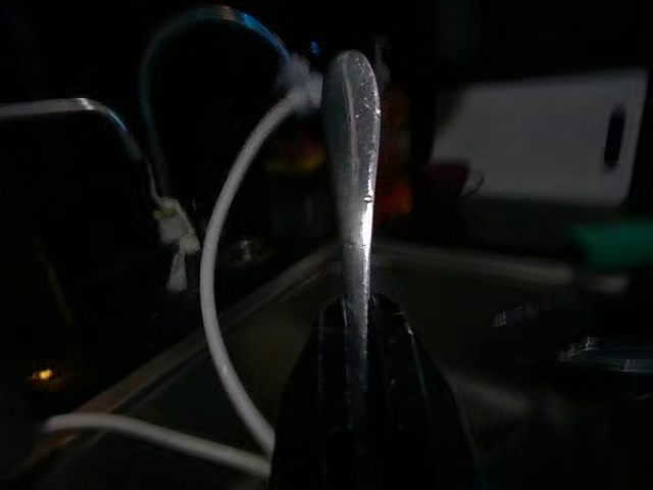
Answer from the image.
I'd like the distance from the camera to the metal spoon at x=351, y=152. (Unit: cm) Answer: 10.7
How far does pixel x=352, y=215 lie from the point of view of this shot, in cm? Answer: 10.1
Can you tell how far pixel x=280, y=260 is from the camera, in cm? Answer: 55.0
